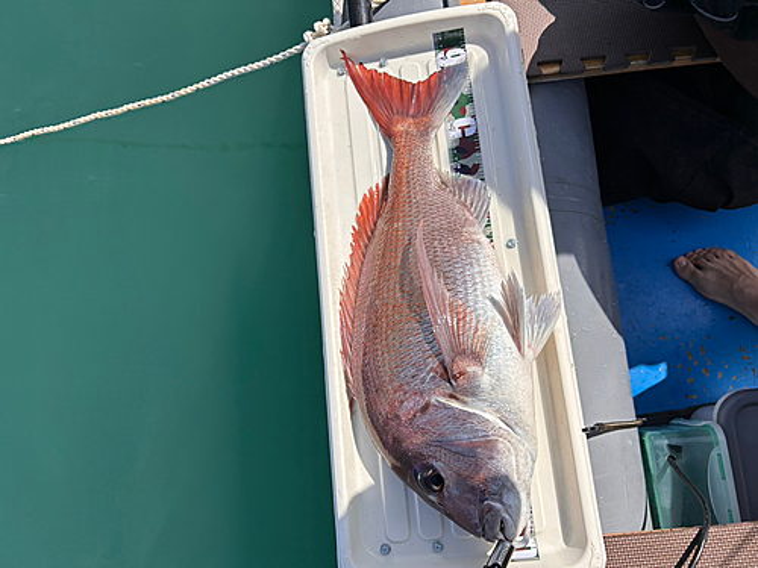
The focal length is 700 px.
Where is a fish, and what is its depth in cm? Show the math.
Pixel: (440, 320)
Endpoints: (390, 74), (485, 538)
Size in pixels = sqrt((485 - 390)^2 + (538 - 74)^2) = 474 px
True size: about 60.0 cm
Depth = focal length * true size / size in pixels = 700 * 60.0 / 474 = 88.6 cm
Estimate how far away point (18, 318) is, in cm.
124.7
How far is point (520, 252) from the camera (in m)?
1.014
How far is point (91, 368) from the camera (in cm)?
121.0
